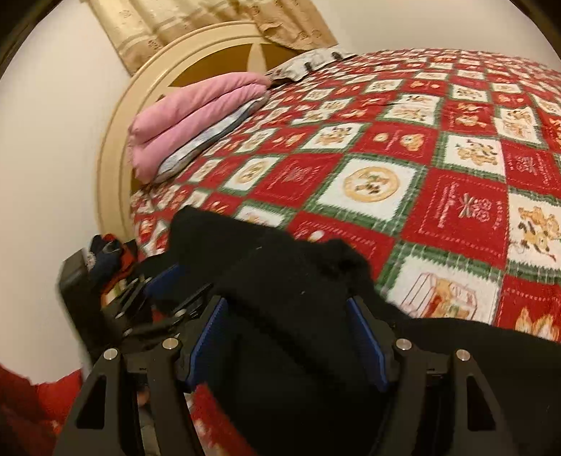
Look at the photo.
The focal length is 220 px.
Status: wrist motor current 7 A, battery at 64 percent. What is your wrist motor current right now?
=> 7 A
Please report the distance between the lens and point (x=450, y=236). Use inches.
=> 4.8
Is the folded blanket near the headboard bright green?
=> No, the folded blanket near the headboard is pink.
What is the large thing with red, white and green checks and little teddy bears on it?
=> A bedspread
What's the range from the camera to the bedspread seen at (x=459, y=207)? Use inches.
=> 5.2
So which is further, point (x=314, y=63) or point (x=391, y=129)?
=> point (x=314, y=63)
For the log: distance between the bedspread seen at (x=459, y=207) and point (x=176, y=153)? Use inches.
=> 26.6
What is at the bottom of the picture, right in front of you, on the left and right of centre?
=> Those are the two dark fingers of your gripper.
